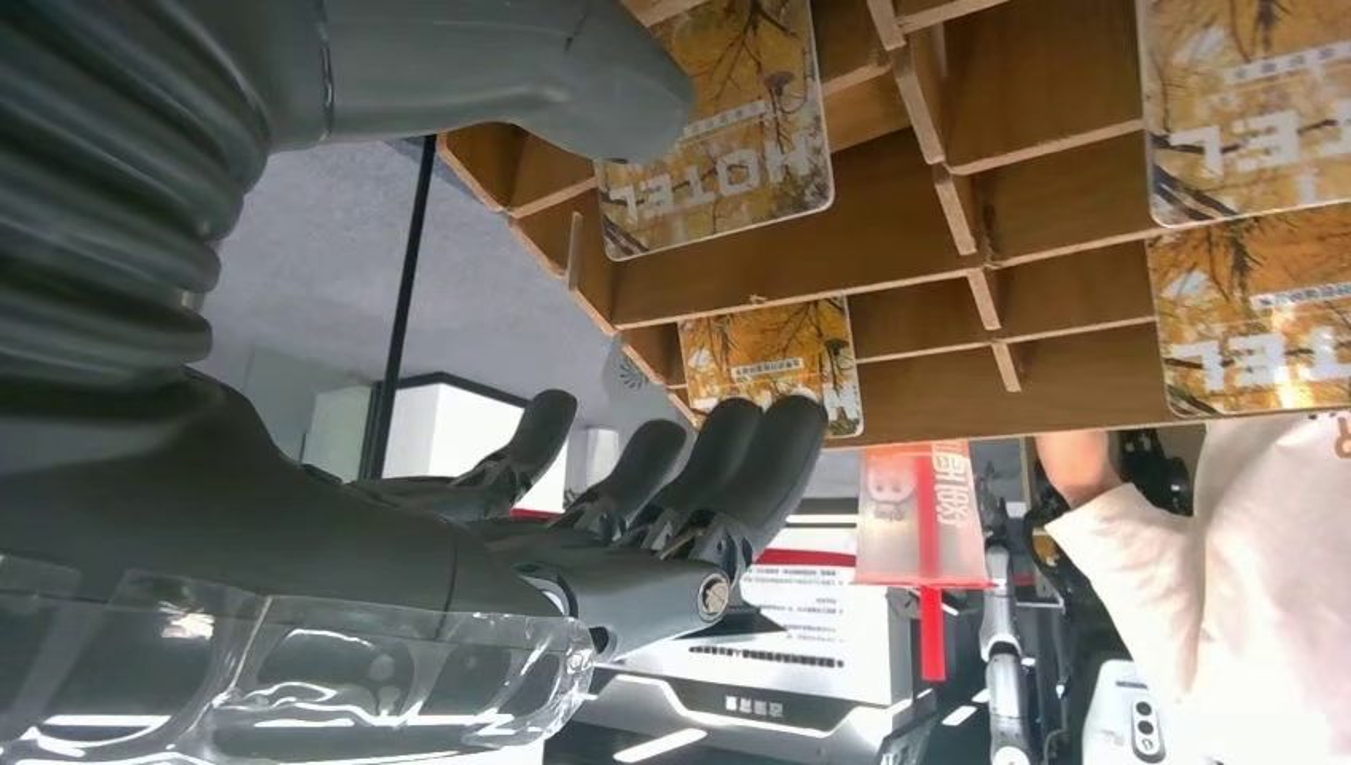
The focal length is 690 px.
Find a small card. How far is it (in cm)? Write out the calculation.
Position in the image: (767, 354)
Opposite edges: (688, 389), (854, 365)
Size in the image = √((854 − 688)² + (389 − 365)²) = 168 px
True size ≈ 5.1 cm
Depth = focal length × true size / size in the image = 690 × 5.1 / 168 = 20.9 cm
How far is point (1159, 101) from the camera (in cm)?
11.9
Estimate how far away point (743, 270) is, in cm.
18.3
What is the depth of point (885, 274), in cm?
16.2
